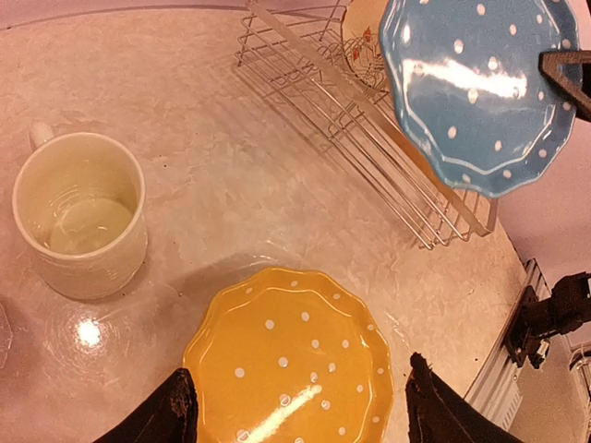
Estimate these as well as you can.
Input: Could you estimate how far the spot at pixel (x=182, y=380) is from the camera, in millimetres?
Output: From the lens, the spot at pixel (x=182, y=380) is about 85 millimetres away.
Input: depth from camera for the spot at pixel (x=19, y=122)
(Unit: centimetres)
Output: The spot at pixel (x=19, y=122) sits 23.4 centimetres from the camera.
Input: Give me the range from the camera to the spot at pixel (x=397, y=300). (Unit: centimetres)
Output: From where the picture was taken, the spot at pixel (x=397, y=300) is about 36.4 centimetres away.
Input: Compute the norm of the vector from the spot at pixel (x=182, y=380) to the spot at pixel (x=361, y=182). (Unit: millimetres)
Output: The segment joining the spot at pixel (x=182, y=380) and the spot at pixel (x=361, y=182) has a length of 375 millimetres.
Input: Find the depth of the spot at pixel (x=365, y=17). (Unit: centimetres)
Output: From where the picture was taken, the spot at pixel (x=365, y=17) is about 48.3 centimetres away.
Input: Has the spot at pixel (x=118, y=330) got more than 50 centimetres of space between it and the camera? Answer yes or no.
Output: no
